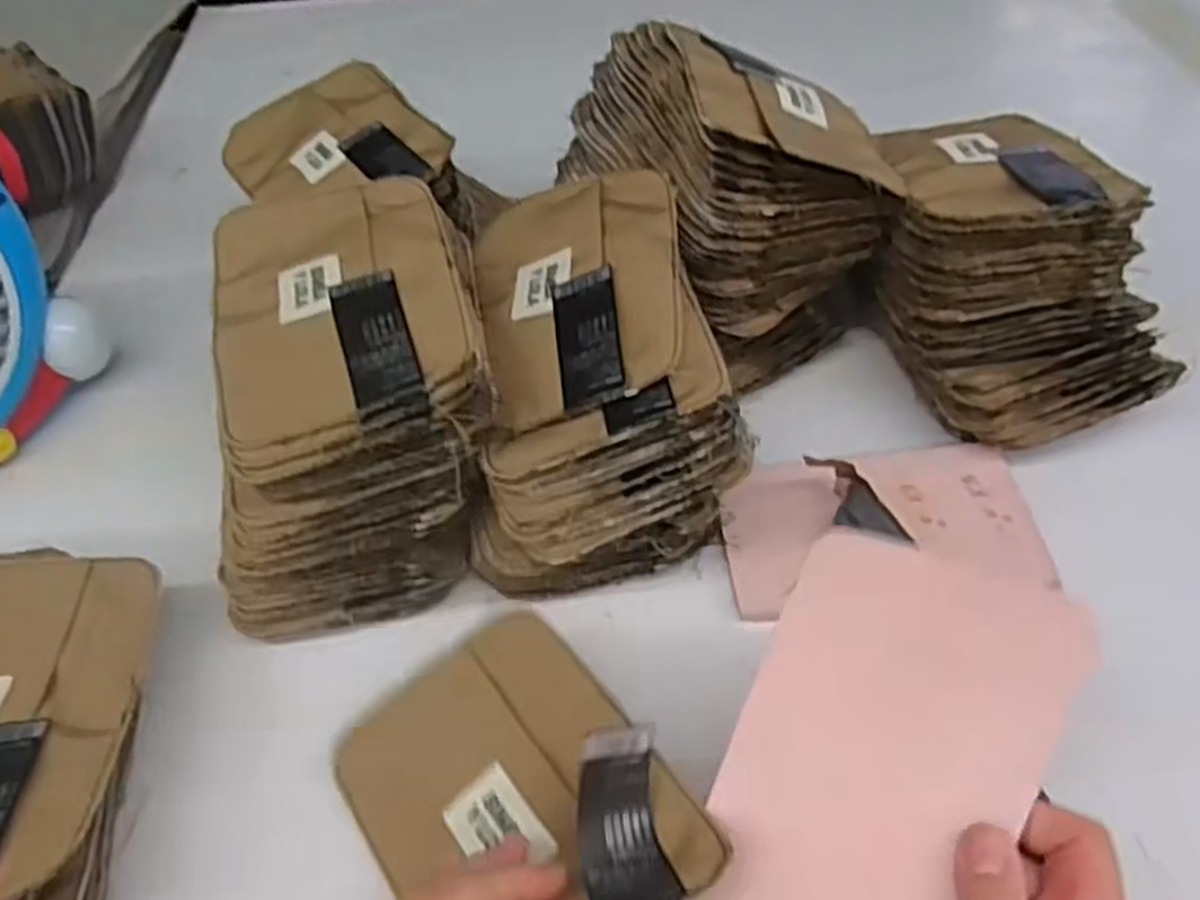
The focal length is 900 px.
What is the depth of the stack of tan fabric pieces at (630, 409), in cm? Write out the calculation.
Edge pixels: (614, 174), (611, 584)
Physical span ≈ 24.1 cm
Span in the image = √((614 − 611)² + (584 − 174)²) = 410 px
Distance = focal length × physical span ÷ span in the image = 900 × 24.1 ÷ 410 = 52.9 cm
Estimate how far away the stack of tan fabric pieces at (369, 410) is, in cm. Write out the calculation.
Edge pixels: (346, 188), (358, 626)
Physical span ≈ 25.4 cm
Span in the image = √((358 − 346)² + (626 − 188)²) = 438 px
Distance = focal length × physical span ÷ span in the image = 900 × 25.4 ÷ 438 = 52.2 cm
